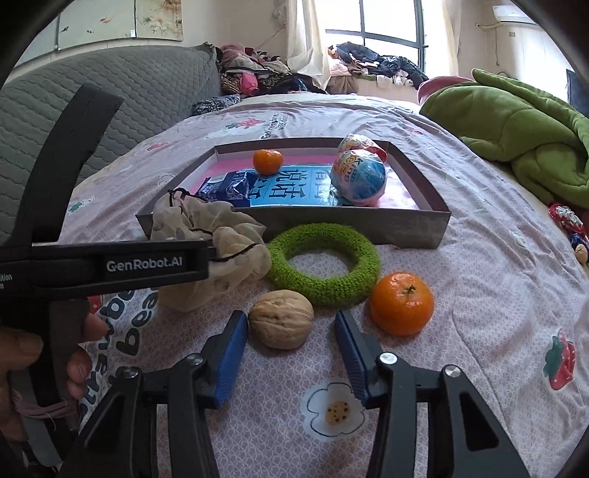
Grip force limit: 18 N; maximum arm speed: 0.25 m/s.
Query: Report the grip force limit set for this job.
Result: 18 N
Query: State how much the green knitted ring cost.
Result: I can't tell what the ring cost from a photo.
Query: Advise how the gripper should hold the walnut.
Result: Close the fingers gently around its widest part so that the round shell doesn't slip or crack.
Query: From where this photo was taken, how far away is pixel (x=187, y=348)? Report lengths in inches. A rough figure will do. Digits only.
Result: 5
Query: Can you tell me whether pixel (x=341, y=100) or pixel (x=269, y=234) is closer to the camera?
Result: pixel (x=269, y=234)
Query: pixel (x=126, y=206) vs pixel (x=453, y=357), which is further away
Result: pixel (x=126, y=206)
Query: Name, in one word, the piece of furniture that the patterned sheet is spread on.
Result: Bed
